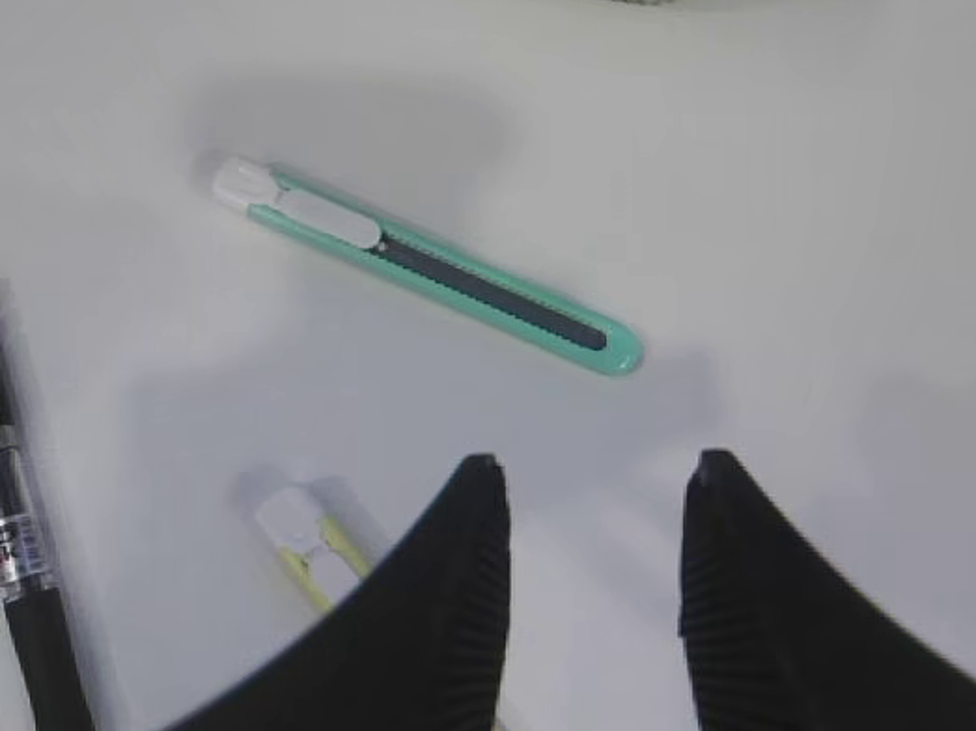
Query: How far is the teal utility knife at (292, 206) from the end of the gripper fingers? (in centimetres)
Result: About 17 centimeters.
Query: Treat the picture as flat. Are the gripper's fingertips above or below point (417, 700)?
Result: Above.
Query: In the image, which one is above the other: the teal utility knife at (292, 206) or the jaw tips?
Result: The teal utility knife at (292, 206).
